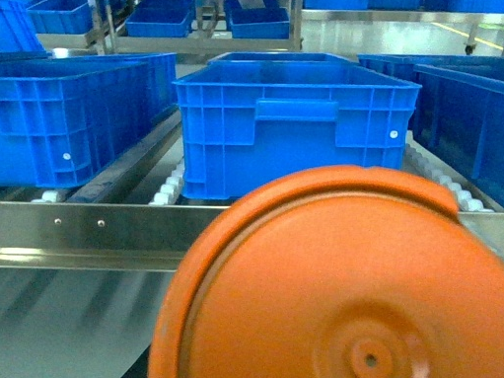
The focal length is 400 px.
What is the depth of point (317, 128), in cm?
51.6
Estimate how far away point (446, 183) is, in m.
0.65
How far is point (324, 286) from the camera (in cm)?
9.1
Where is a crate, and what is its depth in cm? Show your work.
Position in the image: (294, 121)
Opposite edges: (183, 129), (409, 113)
Apparent size = √((409 - 183)² + (129 - 113)²) = 227 px
True size ≈ 29.5 cm
Distance = focal length × true size / apparent size = 400 × 29.5 / 227 = 52.0 cm
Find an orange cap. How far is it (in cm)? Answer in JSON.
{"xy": [359, 309], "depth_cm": 8.9}
